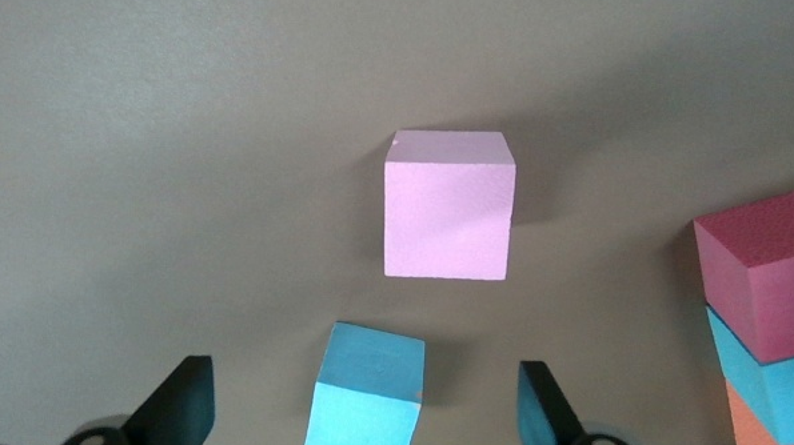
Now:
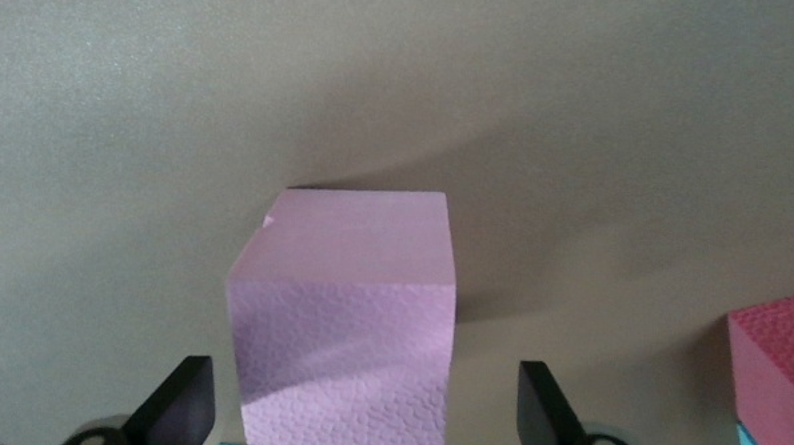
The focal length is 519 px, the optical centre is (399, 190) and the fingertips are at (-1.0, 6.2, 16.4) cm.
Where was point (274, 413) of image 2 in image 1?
[404, 250]
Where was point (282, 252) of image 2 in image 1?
[412, 153]
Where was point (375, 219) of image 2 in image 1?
[462, 142]
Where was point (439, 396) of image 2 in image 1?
[504, 237]
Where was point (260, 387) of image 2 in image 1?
[398, 231]
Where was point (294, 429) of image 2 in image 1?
[415, 261]
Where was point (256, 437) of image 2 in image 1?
[392, 269]
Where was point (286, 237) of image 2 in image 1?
[411, 148]
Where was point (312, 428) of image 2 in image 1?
[426, 260]
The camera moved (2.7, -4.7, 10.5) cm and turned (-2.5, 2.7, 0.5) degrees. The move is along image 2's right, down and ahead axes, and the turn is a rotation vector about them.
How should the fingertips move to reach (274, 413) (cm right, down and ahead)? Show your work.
Match in image 1: (404, 250)
Lens distortion: small
With the camera's turn undone = (404, 250) rotated by (2.5, -2.7, -0.5) degrees = (380, 227)
Parallax in y = 227 - 413 = -186 px
Pixels from centre = 227 - 190 = 37 px
Depth = (focal length × move down - pixels from centre × move ahead) / parallax = (519 × (-4.7) - 37 × 10.5) / (-186) = (-2439.3 - 388.5) / (-186) = -2827.8 / (-186) = 15.2 cm
Right of the camera = (x - centre x) × depth / focal length = (274 - 399) × 15.2 / 519 = -3.7 cm
Down from the camera = (y - centre y) × depth / focal length = (413 - 190) × 15.2 / 519 = 6.5 cm
Offset = (right, down, depth) - fingertips = (-3.7, 6.5, 15.2) - (-1.0, 6.2, 16.4) = (-2.7, 0.3, -1.2) cm
Between the fingers? maybe
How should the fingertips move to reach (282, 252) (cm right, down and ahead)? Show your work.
Match in image 1: (412, 153)
Lens distortion: small
With the camera's turn undone = (412, 153) rotated by (2.5, -2.7, -0.5) degrees = (387, 130)
Parallax in y = 130 - 252 = -122 px
Pixels from centre = 130 - 190 = -60 px
Depth = (focal length × move down - pixels from centre × move ahead) / parallax = (519 × (-4.7) - (-60) × 10.5) / (-122) = (-2439.3 - (-630)) / (-122) = -1809.3 / (-122) = 14.8 cm
Right of the camera = (x - centre x) × depth / focal length = (282 - 399) × 14.8 / 519 = -3.3 cm
Down from the camera = (y - centre y) × depth / focal length = (252 - 190) × 14.8 / 519 = 1.8 cm
Offset = (right, down, depth) - fingertips = (-3.3, 1.8, 14.8) - (-1.0, 6.2, 16.4) = (-2.3, -4.4, -1.6) cm
Between the fingers? no
